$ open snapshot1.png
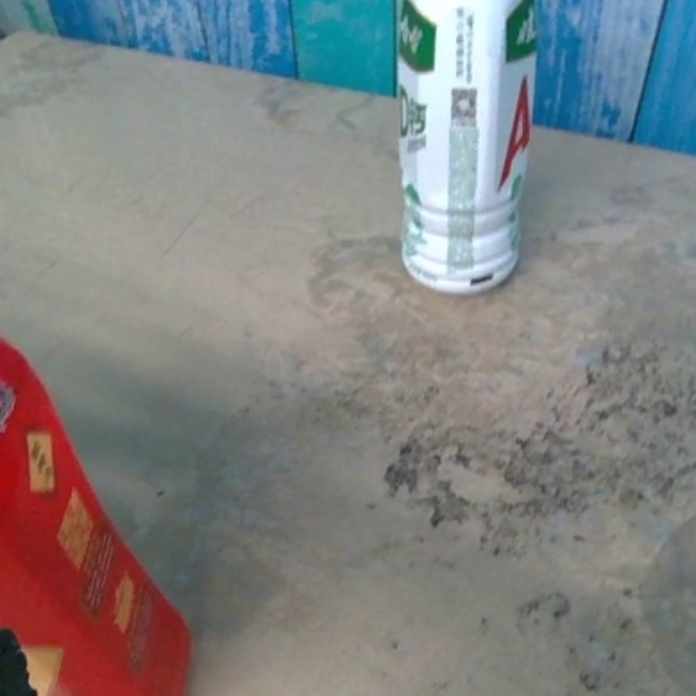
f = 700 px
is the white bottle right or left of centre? Right
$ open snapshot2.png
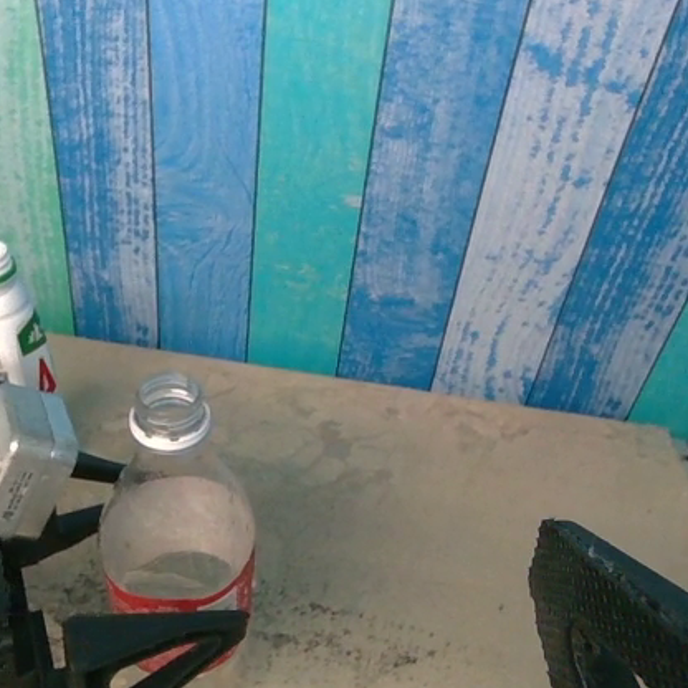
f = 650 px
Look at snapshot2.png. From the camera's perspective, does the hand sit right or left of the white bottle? Right
